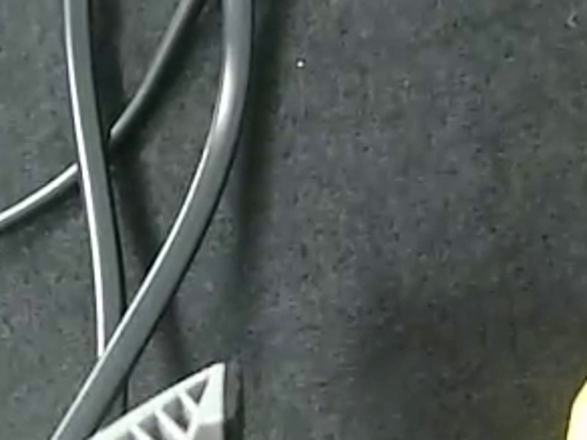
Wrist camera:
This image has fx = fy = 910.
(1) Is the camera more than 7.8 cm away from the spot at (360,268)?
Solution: yes
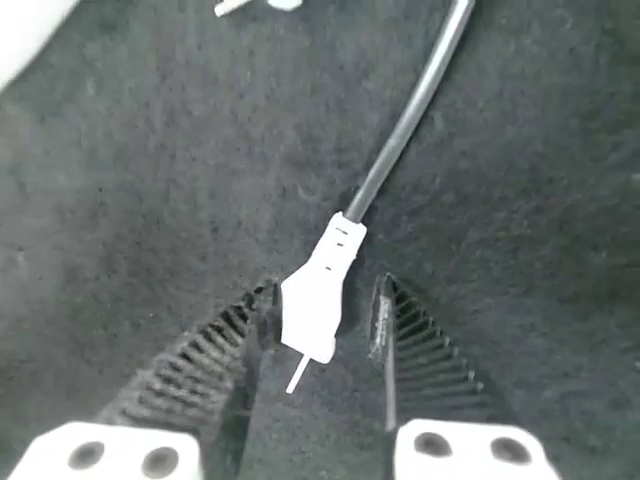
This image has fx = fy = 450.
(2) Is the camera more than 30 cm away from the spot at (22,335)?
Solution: no
